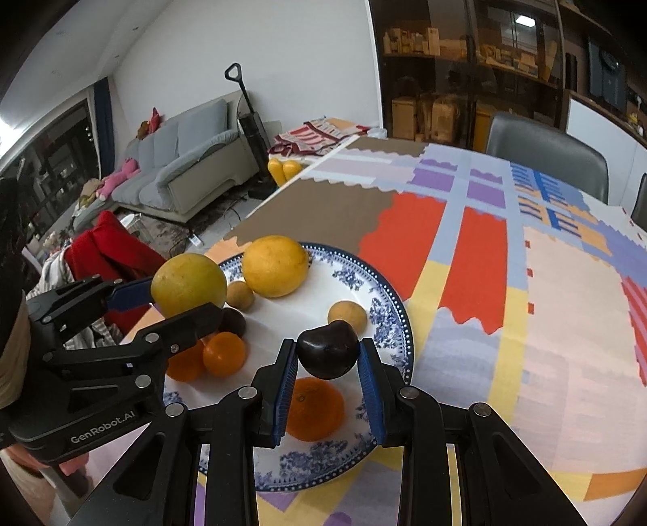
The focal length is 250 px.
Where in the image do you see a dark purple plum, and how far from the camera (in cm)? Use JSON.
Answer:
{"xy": [327, 354], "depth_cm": 10.3}

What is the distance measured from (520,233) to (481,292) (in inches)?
4.91

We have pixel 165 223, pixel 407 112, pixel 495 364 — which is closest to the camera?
pixel 495 364

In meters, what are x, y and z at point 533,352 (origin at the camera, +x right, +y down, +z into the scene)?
(0.165, 0.058, 0.142)

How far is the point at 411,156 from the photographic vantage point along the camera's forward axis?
0.40m

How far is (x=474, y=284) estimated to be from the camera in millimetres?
196

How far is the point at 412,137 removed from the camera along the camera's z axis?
3.383 feet

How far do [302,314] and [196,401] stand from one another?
111mm

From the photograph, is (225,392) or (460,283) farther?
(460,283)

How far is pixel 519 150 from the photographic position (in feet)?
1.22

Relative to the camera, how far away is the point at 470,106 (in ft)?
2.34

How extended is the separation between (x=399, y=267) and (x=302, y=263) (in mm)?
90

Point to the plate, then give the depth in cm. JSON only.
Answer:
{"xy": [398, 319], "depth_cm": 17.2}

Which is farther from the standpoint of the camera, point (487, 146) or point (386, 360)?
point (487, 146)

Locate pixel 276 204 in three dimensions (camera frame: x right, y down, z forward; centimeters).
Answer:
(-7.1, -10.3, 33.1)

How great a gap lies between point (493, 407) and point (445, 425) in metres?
0.11

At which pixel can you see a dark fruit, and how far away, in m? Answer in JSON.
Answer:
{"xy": [232, 321], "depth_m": 0.182}

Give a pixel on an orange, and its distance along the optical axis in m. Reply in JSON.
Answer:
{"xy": [315, 408], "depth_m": 0.120}

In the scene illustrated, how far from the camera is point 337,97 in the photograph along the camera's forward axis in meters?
1.25

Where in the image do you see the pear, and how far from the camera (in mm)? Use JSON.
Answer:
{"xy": [189, 285], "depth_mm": 122}

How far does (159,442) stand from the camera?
0.157 ft

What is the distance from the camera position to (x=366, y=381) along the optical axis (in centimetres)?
9.0
